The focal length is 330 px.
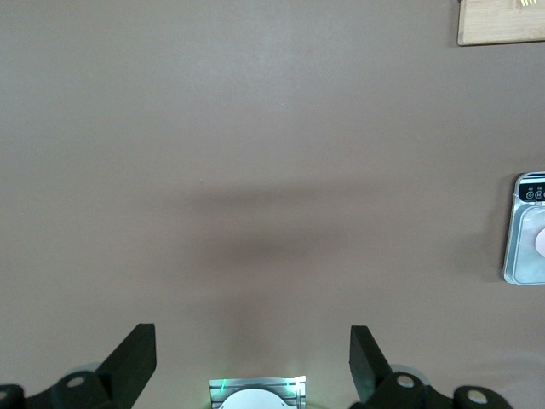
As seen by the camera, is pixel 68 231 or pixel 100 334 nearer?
pixel 68 231

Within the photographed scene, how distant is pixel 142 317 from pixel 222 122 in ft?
1.287

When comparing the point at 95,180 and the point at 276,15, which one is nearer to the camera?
the point at 276,15

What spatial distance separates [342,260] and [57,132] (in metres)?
0.519

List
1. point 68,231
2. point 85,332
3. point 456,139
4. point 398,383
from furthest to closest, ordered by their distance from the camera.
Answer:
point 85,332 → point 68,231 → point 456,139 → point 398,383

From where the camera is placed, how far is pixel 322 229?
57.4cm

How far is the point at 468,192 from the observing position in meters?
0.559

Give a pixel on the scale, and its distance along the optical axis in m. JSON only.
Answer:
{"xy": [528, 230], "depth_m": 0.549}

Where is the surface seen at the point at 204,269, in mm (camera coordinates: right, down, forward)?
(-126, 110, 593)

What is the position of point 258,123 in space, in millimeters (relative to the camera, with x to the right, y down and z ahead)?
(-26, -135, 522)

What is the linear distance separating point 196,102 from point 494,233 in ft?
1.825

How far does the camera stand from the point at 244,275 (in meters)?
0.597

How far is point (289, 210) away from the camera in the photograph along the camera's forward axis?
56.3cm

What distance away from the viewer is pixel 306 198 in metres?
0.558

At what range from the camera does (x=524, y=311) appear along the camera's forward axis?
24.68 inches

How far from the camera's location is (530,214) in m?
0.544

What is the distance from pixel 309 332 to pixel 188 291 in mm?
243

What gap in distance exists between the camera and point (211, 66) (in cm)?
49.7
